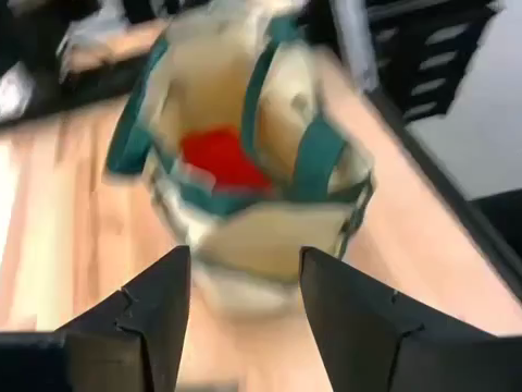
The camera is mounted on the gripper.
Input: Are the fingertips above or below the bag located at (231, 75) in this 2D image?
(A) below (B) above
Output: A
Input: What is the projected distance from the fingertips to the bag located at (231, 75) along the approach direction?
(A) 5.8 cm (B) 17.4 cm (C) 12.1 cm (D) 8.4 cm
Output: B
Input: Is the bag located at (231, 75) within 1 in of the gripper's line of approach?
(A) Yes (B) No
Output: B
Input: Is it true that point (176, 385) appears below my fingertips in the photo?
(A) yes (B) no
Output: A
